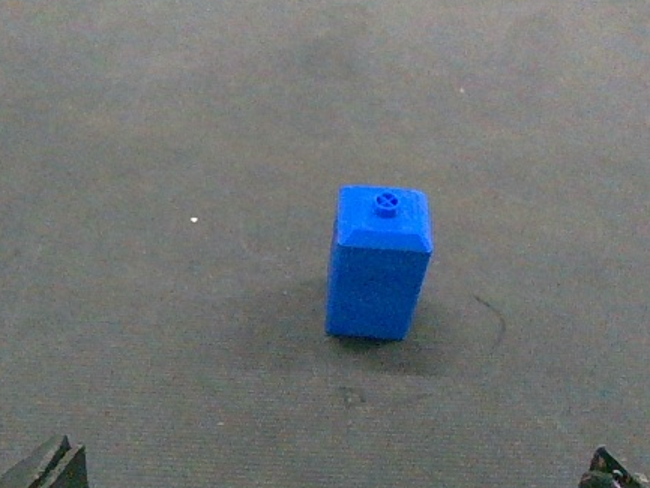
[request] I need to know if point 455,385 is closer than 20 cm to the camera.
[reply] No
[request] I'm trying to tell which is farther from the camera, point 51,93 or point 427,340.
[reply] Point 51,93
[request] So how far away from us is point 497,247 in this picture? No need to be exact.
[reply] 39 cm
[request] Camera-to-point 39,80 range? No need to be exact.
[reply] 51 cm
